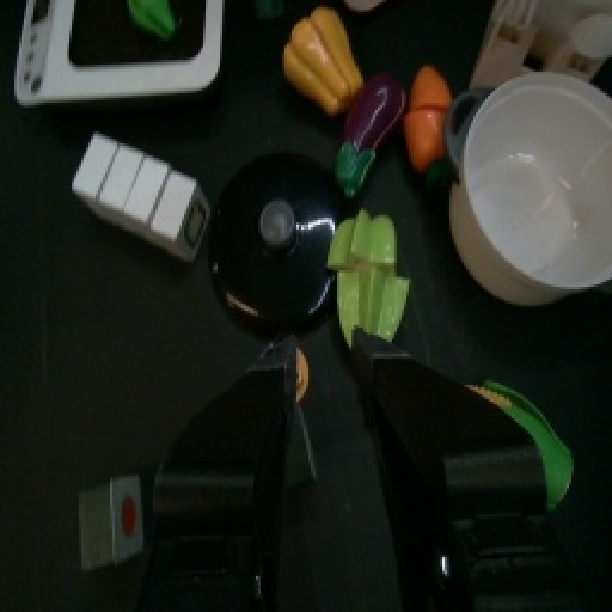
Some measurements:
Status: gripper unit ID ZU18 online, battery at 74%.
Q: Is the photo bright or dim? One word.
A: Dim
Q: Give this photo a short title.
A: Robot gripper above toy vegetables and cookware
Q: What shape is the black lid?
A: Round, slightly domed
Q: Tell me the distance from the camera to the point at 49,378. (Unit: mm)
A: approx. 284 millimetres
Q: What's the depth of the white bowl located at 539,182 in this frame, in mm?
A: approx. 286 millimetres
Q: depth of the point at 431,292
(Unit: mm)
A: approx. 285 millimetres
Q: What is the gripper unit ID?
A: The gripper unit ID is ZU18.
